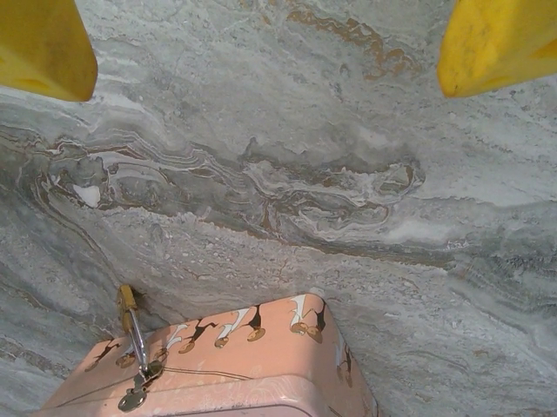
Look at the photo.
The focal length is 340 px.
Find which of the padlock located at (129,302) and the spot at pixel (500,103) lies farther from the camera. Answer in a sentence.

Of the two, the padlock located at (129,302) and the spot at pixel (500,103), the farther is the padlock located at (129,302).

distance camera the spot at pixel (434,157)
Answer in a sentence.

Looking through the camera, the spot at pixel (434,157) is about 7.3 inches away.

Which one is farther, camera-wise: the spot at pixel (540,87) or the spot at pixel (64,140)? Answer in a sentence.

Of the spot at pixel (540,87) and the spot at pixel (64,140), the more remote from the camera is the spot at pixel (64,140).

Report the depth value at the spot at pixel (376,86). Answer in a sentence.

The distance between the lens and the spot at pixel (376,86) is 6.9 inches.

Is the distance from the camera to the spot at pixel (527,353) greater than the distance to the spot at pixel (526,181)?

Yep

